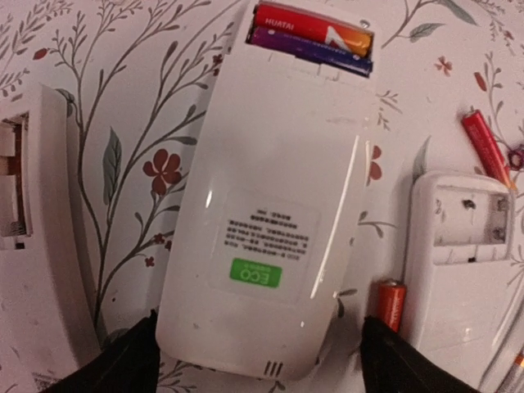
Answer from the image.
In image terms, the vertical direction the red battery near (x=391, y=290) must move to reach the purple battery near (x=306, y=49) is up.
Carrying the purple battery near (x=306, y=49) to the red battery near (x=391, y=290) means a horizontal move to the right in the frame.
